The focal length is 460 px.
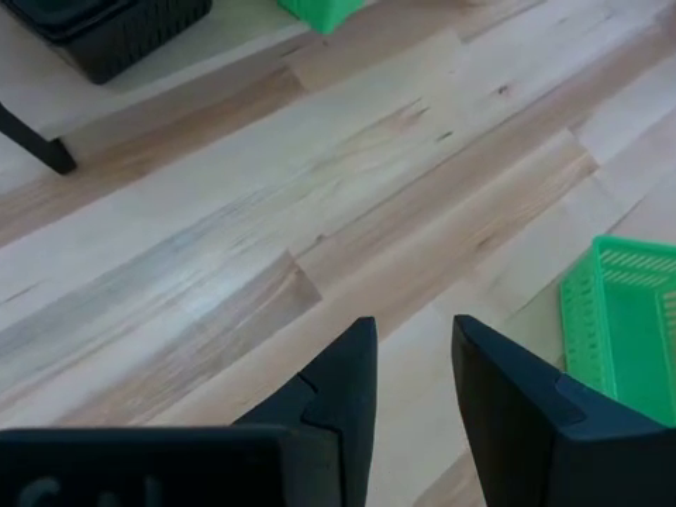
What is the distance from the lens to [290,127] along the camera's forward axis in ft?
1.090

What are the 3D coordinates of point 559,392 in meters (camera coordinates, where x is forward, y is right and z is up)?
(0.065, 0.033, -0.021)

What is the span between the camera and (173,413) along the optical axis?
262mm

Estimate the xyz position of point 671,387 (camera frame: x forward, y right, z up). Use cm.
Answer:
(31.6, 24.6, -9.9)

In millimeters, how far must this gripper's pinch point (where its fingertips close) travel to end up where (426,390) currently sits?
197

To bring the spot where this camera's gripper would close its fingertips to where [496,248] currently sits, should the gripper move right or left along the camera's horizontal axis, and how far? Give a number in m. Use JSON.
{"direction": "right", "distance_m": 0.099}

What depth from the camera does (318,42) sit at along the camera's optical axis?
1.181 ft

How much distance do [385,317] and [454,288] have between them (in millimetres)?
55

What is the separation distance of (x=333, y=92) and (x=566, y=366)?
0.263 metres

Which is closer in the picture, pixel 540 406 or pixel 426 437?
pixel 540 406

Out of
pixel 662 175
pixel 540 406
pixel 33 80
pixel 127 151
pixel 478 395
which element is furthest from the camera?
pixel 662 175

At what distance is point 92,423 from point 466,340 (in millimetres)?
240

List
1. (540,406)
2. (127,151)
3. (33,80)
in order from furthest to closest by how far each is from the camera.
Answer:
(127,151)
(33,80)
(540,406)

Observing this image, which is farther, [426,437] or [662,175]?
[662,175]

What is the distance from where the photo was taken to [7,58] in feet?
0.871

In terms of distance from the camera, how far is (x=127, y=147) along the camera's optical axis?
30.6cm

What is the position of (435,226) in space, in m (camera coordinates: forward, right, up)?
(0.328, 0.072, 0.020)

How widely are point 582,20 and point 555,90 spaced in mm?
101

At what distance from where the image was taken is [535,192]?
1.158ft

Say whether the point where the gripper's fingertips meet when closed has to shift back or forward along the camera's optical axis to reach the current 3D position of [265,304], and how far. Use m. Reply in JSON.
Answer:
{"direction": "forward", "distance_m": 0.181}

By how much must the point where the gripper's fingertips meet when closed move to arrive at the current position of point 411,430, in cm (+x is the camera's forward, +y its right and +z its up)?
(17.2, 2.8, -9.0)

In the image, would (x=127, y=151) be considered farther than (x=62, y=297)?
Yes

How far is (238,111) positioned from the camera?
328 mm

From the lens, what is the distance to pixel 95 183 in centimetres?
29.5

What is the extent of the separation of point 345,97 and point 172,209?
0.497 feet

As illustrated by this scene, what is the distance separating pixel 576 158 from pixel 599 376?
194 mm

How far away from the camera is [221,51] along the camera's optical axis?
0.290 meters
